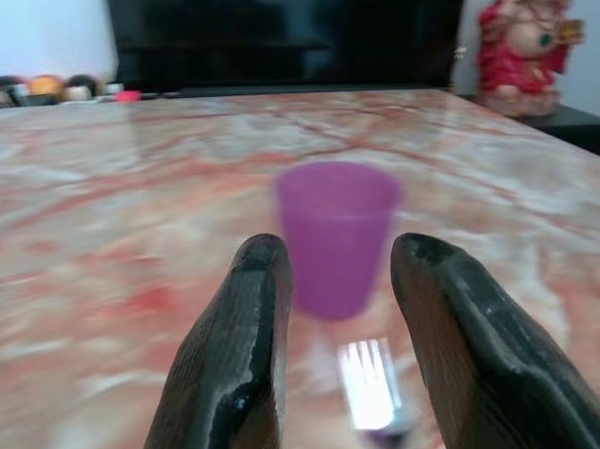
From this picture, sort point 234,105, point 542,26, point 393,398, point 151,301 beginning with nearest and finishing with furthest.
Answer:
1. point 393,398
2. point 151,301
3. point 234,105
4. point 542,26

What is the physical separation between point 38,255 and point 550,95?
125.5cm

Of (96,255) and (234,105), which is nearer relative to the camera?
(96,255)

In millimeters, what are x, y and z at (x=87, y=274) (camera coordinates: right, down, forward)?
(-155, 37, 298)

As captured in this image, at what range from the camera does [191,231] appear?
35.3 centimetres

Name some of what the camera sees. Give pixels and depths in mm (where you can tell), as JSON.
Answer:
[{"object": "fork", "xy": [372, 385], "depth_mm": 221}, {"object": "purple cup", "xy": [336, 235]}]

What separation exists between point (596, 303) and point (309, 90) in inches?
29.07

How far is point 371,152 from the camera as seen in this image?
536mm

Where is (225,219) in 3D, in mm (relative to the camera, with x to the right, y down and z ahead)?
(-67, -5, 374)

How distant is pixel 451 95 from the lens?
35.14 inches

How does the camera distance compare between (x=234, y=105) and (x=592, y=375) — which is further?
(x=234, y=105)

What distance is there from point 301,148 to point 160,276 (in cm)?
30.0

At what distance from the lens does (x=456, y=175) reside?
0.476 metres

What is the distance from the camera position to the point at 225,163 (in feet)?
1.635

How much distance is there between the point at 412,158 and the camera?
52.1 cm

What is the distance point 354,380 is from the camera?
22.5cm

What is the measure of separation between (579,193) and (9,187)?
61.4cm

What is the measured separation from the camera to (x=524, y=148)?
1.887 feet
